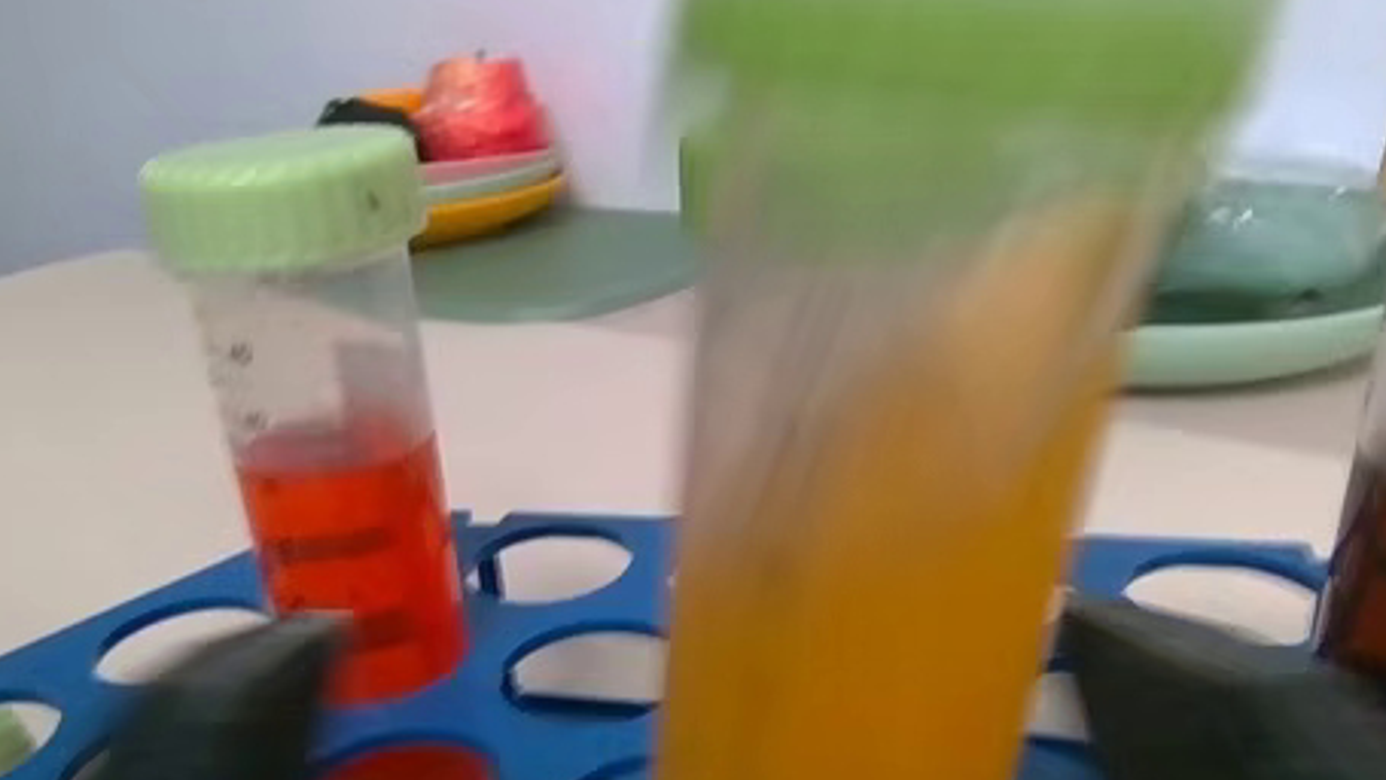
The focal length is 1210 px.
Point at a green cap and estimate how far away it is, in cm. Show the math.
Pixel: (309, 196)
Edge pixels: (149, 224), (417, 182)
Size in the image = √((417 - 149)² + (224 - 182)²) = 271 px
Physical size ≈ 3.2 cm
Distance from the camera = focal length · physical size / size in the image = 1210 · 3.2 / 271 = 14.3 cm
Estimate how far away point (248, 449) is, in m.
0.158
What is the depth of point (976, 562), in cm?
7.3
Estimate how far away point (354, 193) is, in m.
0.139
